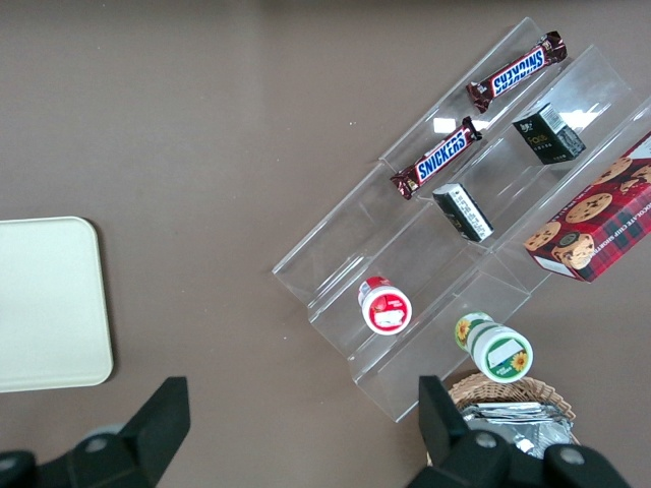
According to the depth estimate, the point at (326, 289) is 0.599 meters from the camera.
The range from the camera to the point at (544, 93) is 0.511 meters.
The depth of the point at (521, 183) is 0.590 meters.
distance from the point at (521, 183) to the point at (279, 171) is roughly 0.353 meters
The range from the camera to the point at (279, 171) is 0.585 meters.
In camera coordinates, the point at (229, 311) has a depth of 0.606 meters.
